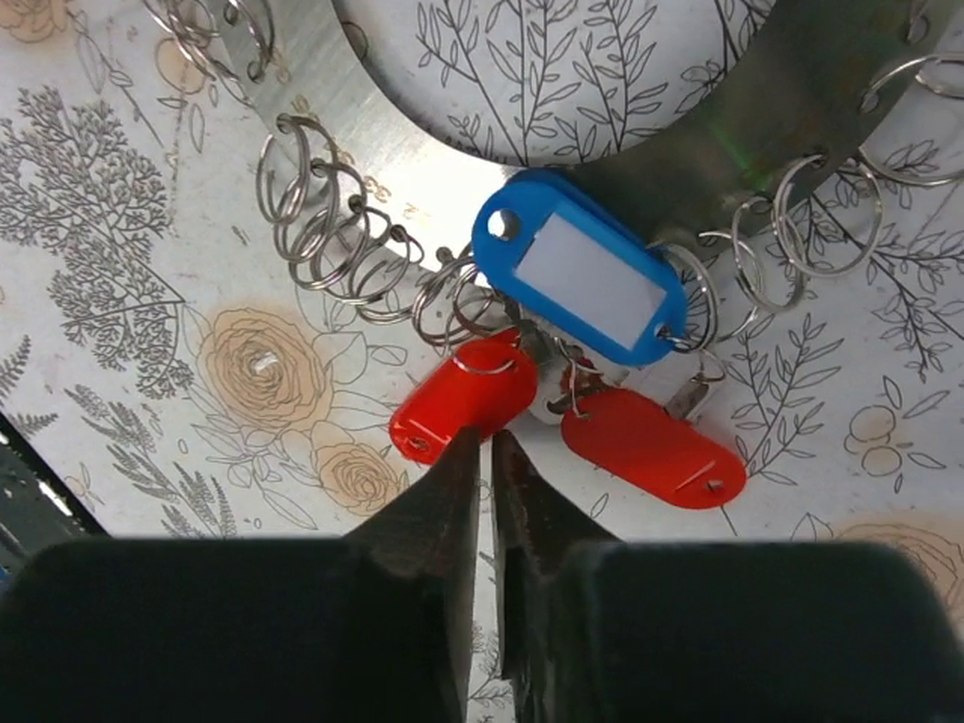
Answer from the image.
**Distance the end effector must still advance to draw even with the blue-tagged key at pixel (547,244)? Roughly is fine.**
1 centimeter from the fingertips.

**How much lateral travel brings the tool tip in line with the red-tagged key at pixel (624,433)? Roughly is fine.**
Probably 3 centimeters right.

**distance camera the red-tagged key at pixel (624,433)
Roughly is fine.**
Roughly 14 centimeters from the viewpoint.

